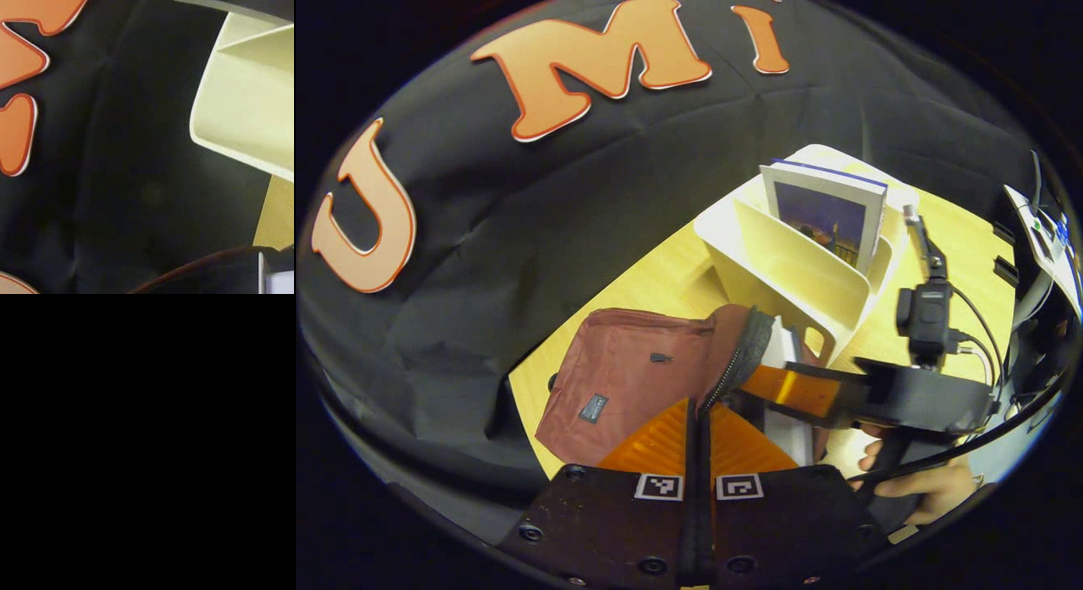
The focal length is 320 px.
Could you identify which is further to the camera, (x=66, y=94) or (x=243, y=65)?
(x=66, y=94)

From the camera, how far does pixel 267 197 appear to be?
48.5cm

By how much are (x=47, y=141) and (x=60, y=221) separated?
136 millimetres

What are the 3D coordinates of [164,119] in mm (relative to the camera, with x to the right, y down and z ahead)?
(23, -44, 443)

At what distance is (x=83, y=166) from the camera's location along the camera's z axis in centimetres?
44.8

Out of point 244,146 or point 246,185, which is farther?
point 246,185

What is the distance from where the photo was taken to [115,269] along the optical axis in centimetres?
50.0

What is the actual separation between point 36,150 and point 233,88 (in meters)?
0.30

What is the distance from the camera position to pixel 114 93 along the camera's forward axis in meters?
0.43

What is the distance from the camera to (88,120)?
0.43 meters

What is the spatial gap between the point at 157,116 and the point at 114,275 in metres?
0.30

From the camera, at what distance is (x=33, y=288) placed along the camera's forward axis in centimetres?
47.1

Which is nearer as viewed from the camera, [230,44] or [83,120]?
[230,44]

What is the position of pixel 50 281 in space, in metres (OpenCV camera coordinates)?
(-0.190, 0.235, 0.482)

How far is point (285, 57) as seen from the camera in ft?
0.67

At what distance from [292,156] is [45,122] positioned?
333 mm

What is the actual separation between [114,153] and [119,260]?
201 mm

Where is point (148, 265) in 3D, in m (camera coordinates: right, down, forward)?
(-0.007, 0.220, 0.495)

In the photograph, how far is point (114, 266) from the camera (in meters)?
0.50

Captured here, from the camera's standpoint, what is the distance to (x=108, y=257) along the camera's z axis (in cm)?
49.1

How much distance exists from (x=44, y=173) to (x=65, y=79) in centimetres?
14.5
